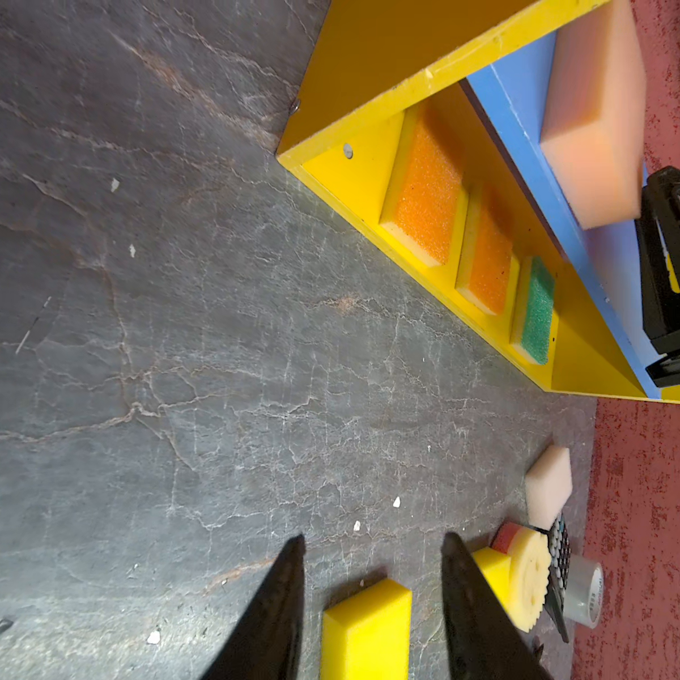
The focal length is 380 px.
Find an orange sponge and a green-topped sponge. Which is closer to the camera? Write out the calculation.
Orange sponge: pixel (424, 196), depth ≈ 31.1 cm
Green-topped sponge: pixel (530, 338), depth ≈ 47.2 cm
Depths: 31.1 < 47.2
Closer to the camera: orange sponge
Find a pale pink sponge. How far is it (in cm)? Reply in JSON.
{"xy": [549, 483], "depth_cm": 53.6}
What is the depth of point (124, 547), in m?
0.18
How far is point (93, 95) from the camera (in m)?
0.18
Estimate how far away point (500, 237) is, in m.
0.41
